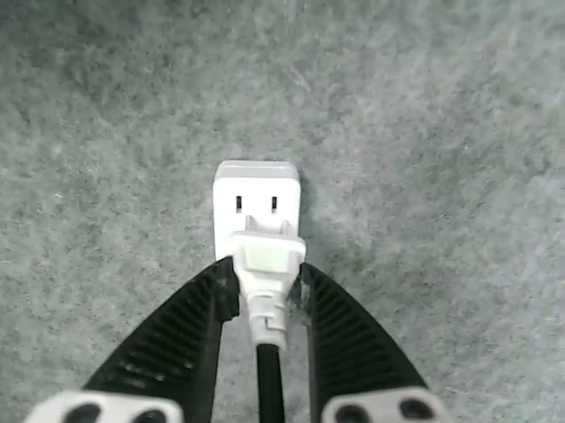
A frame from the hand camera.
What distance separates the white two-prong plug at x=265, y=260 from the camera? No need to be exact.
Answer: The estimated depth of the white two-prong plug at x=265, y=260 from the camera is 13 cm.
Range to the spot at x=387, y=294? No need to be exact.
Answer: From the viewpoint of this photo, the spot at x=387, y=294 is 18 cm away.
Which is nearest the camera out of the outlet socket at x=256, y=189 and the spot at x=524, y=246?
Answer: In this photo, of the outlet socket at x=256, y=189 and the spot at x=524, y=246, the one closer to the camera is the outlet socket at x=256, y=189.
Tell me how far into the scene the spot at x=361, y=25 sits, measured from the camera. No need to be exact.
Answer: The spot at x=361, y=25 lies at roughly 13 cm from the camera.
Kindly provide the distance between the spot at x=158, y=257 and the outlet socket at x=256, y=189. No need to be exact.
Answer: The distance from the spot at x=158, y=257 to the outlet socket at x=256, y=189 is 6 cm.
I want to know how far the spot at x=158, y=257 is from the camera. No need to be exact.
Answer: Along the camera's viewing axis, the spot at x=158, y=257 is 17 cm out.
